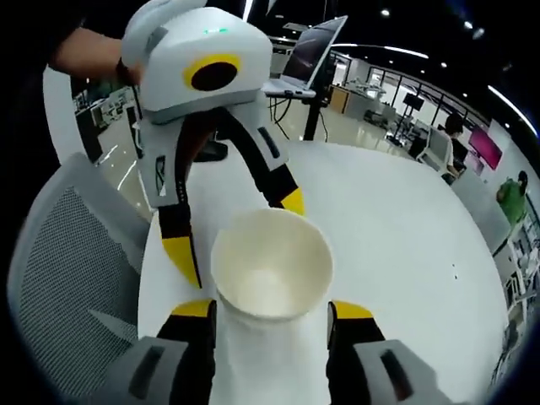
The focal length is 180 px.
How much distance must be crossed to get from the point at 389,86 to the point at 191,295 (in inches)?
214.84

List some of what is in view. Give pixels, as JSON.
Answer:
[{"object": "laptop", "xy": [308, 59]}, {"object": "chair", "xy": [72, 253]}]

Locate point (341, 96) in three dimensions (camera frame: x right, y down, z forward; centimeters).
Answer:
(168.6, -290.3, 329.9)

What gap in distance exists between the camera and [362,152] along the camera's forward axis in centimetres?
51.2

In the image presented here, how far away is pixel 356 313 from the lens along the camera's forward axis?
0.095 metres

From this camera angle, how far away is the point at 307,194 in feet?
1.046

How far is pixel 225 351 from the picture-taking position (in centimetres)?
14.3

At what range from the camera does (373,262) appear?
236 millimetres

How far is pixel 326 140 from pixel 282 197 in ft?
7.980

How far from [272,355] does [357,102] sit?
4647 mm

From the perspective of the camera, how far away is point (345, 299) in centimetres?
19.6

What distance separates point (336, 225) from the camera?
276mm

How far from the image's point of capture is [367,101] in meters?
3.150

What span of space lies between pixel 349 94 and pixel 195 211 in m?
4.384

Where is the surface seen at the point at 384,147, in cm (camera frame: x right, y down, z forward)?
(212.3, -131.3, 264.8)

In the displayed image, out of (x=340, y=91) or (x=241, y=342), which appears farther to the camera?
(x=340, y=91)

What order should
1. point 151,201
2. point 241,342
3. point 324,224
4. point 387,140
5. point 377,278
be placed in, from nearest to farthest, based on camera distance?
point 151,201, point 241,342, point 377,278, point 324,224, point 387,140

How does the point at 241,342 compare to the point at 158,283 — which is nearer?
the point at 241,342
